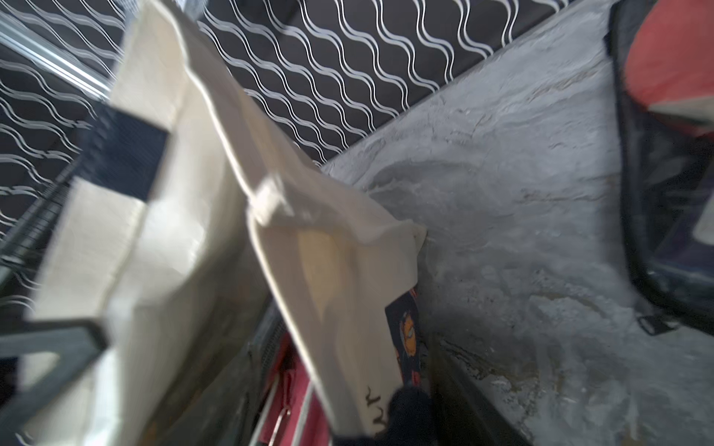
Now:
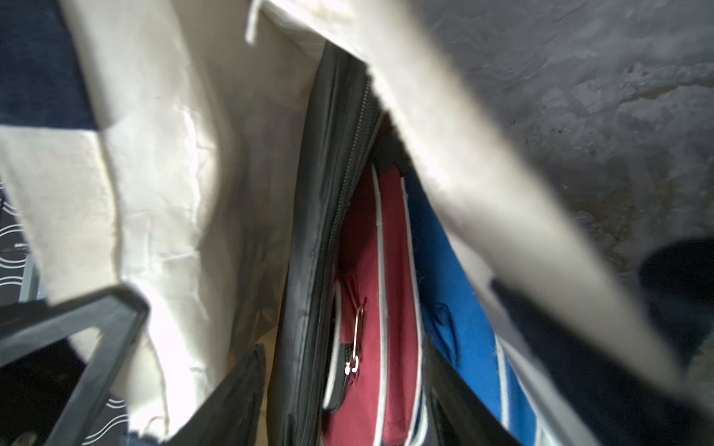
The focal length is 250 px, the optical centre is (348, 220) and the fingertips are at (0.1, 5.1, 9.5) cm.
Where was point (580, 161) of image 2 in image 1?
[504, 332]
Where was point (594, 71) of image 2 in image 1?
[516, 263]
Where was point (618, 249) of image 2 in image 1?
[527, 422]
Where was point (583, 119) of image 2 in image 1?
[507, 297]
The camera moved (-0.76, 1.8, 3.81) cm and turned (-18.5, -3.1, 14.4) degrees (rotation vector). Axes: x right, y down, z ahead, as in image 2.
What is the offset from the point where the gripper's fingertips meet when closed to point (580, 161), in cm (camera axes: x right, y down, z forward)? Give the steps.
Same point in image 1: (504, 332)
Lens distortion: small
Without the rotation = (504, 332) rotated by (18.5, 3.1, -14.4) degrees = (526, 206)
Disparity in x = 526 - 580 = -54 px
Pixels from centre = 526 - 348 = 178 px
Depth = (focal length * move right - pixels from centre * move ahead) / disparity = (250 * (-0.76) - 178 * 3.81) / (-54) = (-190 - 678.18) / (-54) = -868.18 / (-54) = 16.1 cm
Right of the camera ~ 15.0 cm
Down from the camera ~ -3.5 cm
Offset = (right, down, depth) - fingertips = (15.0, -3.5, 16.1) - (0.1, 5.1, 9.5) = (14.9, -8.6, 6.6) cm
Between the fingers? no
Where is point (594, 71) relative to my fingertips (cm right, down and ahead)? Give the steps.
Same point in image 1: (516, 263)
Lens distortion: small, but non-square pixels can throw off triangulation
Depth ~ 15.2 cm
Right of the camera ~ 15.0 cm
Down from the camera ~ -8.4 cm
Offset = (right, down, depth) - fingertips = (15.0, -8.4, 15.2) - (0.1, 5.1, 9.5) = (14.9, -13.5, 5.7) cm
Between the fingers? no
